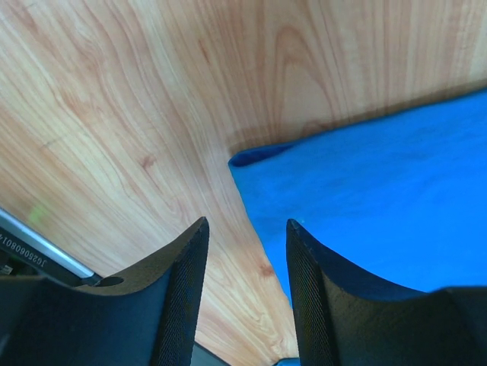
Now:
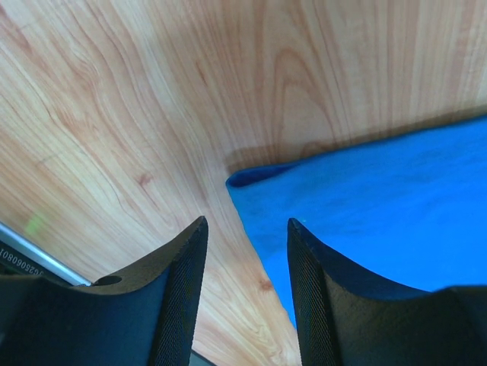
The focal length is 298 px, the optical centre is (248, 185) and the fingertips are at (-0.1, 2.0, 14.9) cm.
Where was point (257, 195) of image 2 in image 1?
[259, 175]
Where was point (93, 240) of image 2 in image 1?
[95, 227]
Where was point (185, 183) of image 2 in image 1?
[187, 165]
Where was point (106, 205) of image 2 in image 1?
[109, 189]
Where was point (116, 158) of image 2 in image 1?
[120, 140]
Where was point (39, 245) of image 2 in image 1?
[42, 233]
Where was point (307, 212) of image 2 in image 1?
[306, 192]
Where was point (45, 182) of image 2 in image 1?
[49, 167]
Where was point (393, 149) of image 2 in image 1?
[390, 126]
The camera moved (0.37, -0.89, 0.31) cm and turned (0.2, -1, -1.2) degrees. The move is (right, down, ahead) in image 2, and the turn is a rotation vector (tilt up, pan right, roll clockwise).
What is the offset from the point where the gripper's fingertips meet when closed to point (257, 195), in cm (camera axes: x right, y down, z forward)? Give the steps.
Same point in image 1: (259, 175)
Lens distortion: small
Without the rotation = (259, 175) rotated by (-0.2, 1, 1.2) degrees = (264, 176)
Disparity in y = 176 - 195 = -19 px
Pixels from centre = 176 - 185 = -9 px
Depth = (focal length * move down - pixels from centre * move ahead) / disparity = (298 * (-0.89) - (-9) * 0.31) / (-19) = (-265.22 - (-2.79)) / (-19) = -262.43 / (-19) = 13.8 cm
Right of the camera = (x - centre x) * depth / focal length = (257 - 248) * 13.8 / 298 = 0.4 cm
Down from the camera = (y - centre y) * depth / focal length = (195 - 185) * 13.8 / 298 = 0.5 cm
From the fingertips = (right, down, depth) - fingertips = (0.4, 0.5, 13.8) - (-0.1, 2.0, 14.9) = (0.5, -1.5, -1.1) cm
Between the fingers? no
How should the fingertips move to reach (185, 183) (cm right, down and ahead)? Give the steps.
Same point in image 1: (187, 165)
Lens distortion: small
Without the rotation = (187, 165) rotated by (-0.2, 1, 1.2) degrees = (193, 165)
Disparity in y = 165 - 183 = -18 px
Pixels from centre = 165 - 185 = -20 px
Depth = (focal length * move down - pixels from centre * move ahead) / disparity = (298 * (-0.89) - (-20) * 0.31) / (-18) = (-265.22 - (-6.2)) / (-18) = -259.02 / (-18) = 14.4 cm
Right of the camera = (x - centre x) * depth / focal length = (185 - 248) * 14.4 / 298 = -3.0 cm
Down from the camera = (y - centre y) * depth / focal length = (183 - 185) * 14.4 / 298 = -0.1 cm
From the fingertips = (right, down, depth) - fingertips = (-3.0, -0.1, 14.4) - (-0.1, 2.0, 14.9) = (-2.9, -2.1, -0.5) cm
Between the fingers? maybe
